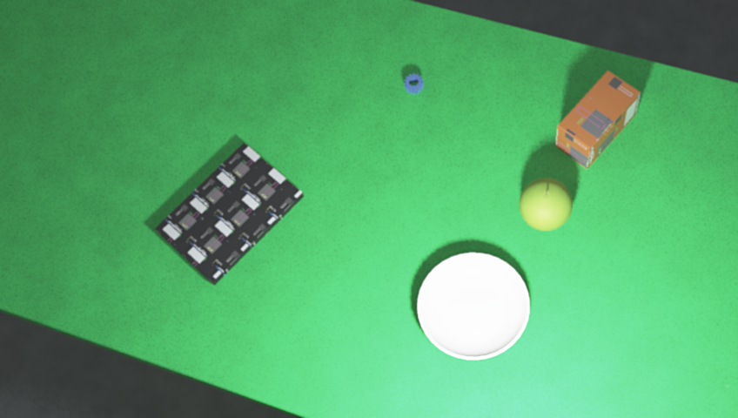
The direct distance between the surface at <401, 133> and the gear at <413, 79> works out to 0.3 ft.
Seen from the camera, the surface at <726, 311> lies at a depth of 5.4 ft.
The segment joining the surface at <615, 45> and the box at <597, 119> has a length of 3.5 ft.
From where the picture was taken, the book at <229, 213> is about 5.9 ft away.
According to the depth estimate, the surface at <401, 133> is 6.0 ft from the camera.
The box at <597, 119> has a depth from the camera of 5.6 ft.
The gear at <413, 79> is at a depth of 6.1 ft.
